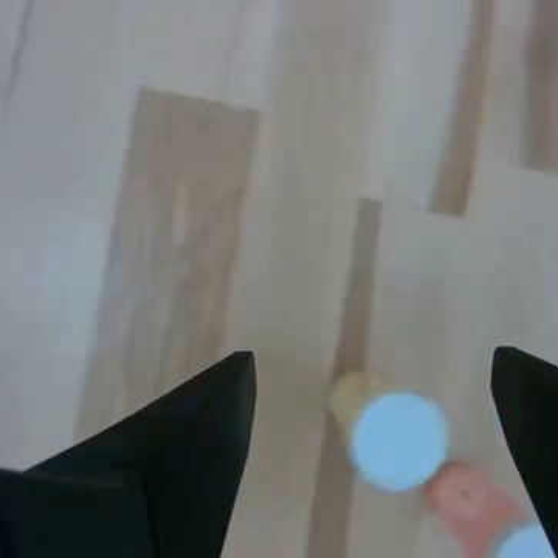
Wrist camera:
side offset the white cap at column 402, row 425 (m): 0.011 to the right
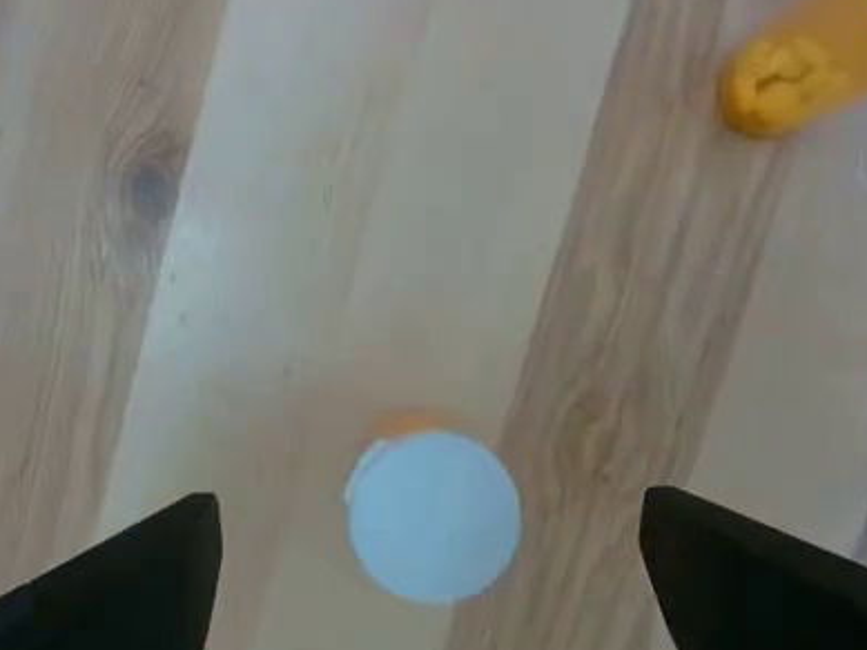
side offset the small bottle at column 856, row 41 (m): 0.074 to the right
